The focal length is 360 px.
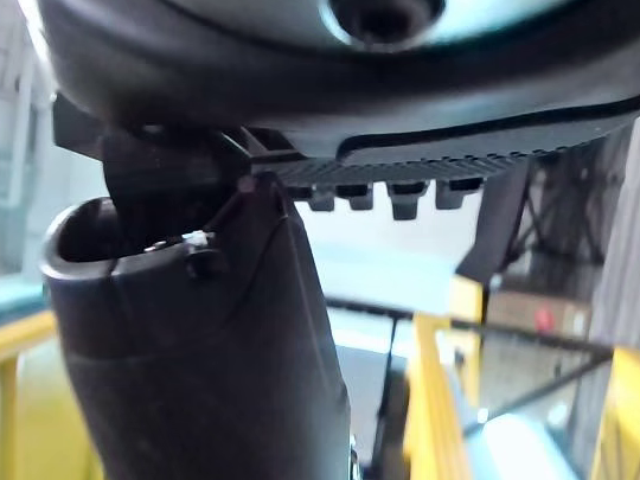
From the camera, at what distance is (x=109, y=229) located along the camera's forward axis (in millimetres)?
67

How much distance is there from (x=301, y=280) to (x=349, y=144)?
30 millimetres

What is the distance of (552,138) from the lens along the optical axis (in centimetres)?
6.9

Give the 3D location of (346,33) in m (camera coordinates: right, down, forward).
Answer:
(0.004, -0.031, 0.053)

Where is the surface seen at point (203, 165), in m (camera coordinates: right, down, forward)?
(-0.020, -0.013, 0.062)

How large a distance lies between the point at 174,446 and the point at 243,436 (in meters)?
0.01

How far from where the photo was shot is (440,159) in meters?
0.09

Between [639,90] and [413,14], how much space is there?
0.04 m

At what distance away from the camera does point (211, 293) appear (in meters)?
0.05

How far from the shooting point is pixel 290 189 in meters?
0.11

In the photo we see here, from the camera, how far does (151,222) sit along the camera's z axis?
65 mm

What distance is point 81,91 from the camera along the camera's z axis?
6.0 centimetres

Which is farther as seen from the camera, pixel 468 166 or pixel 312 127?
pixel 468 166

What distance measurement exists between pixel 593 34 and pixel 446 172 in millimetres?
49

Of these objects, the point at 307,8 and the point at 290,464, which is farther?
the point at 290,464

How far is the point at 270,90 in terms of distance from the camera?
0.06 m

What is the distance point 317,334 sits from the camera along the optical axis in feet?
0.23

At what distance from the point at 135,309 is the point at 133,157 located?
0.03 meters

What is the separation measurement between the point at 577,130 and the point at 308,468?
0.09m

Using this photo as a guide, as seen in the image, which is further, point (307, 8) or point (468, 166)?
point (468, 166)

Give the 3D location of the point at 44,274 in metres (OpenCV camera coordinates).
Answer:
(-0.040, 0.005, 0.055)
